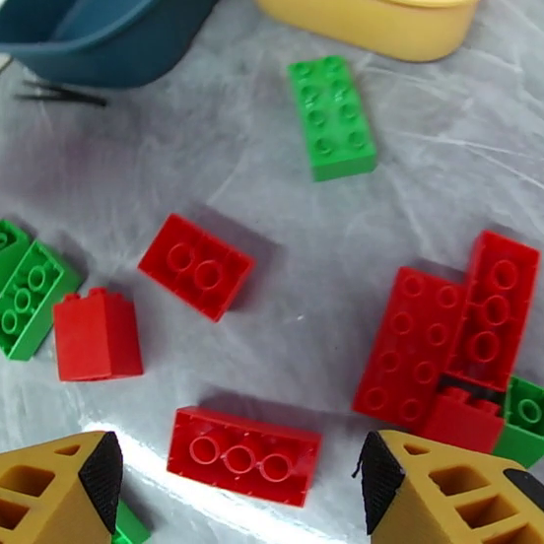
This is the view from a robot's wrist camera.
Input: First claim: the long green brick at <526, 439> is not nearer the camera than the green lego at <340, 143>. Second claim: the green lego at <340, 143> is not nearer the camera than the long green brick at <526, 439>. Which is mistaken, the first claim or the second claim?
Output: the first claim
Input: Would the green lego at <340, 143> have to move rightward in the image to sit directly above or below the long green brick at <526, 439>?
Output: yes
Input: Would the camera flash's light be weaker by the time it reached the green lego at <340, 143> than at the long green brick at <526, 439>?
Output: yes
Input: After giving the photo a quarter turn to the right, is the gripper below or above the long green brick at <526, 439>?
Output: above
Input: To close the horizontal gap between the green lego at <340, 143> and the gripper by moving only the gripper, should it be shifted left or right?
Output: right
